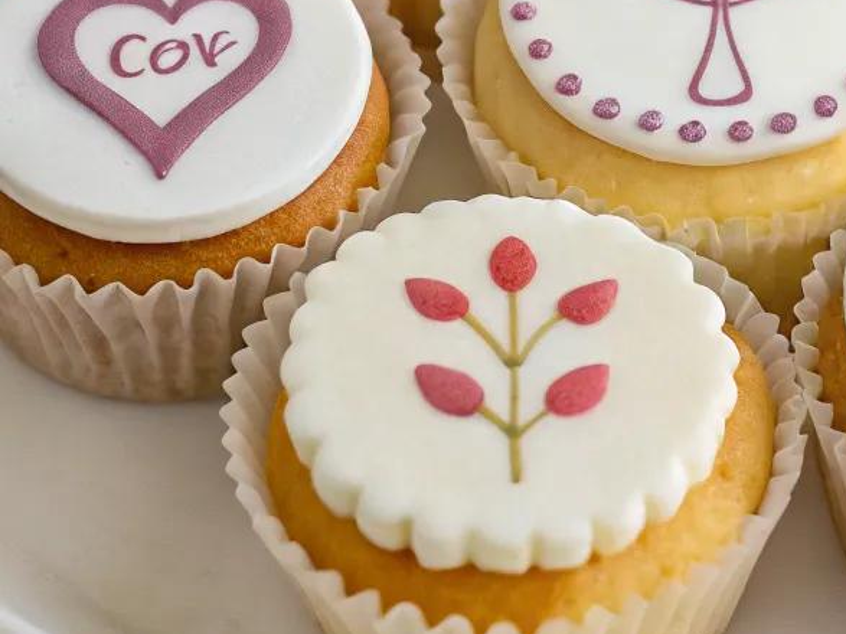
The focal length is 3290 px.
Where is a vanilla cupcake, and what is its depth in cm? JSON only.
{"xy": [513, 461], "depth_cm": 40.3}
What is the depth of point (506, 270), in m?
0.422
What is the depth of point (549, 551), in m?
0.397
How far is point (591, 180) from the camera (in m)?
0.450
